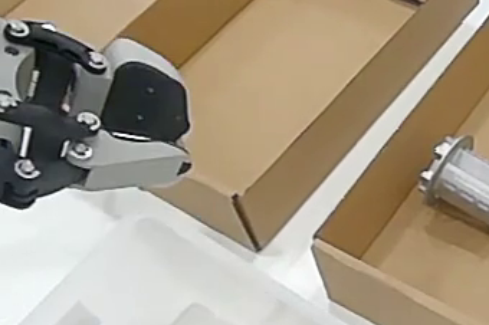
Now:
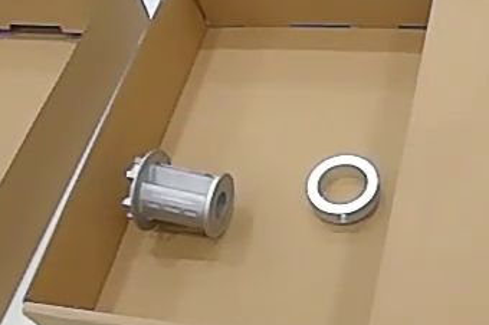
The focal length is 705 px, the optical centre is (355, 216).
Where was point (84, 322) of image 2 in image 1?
[355, 271]
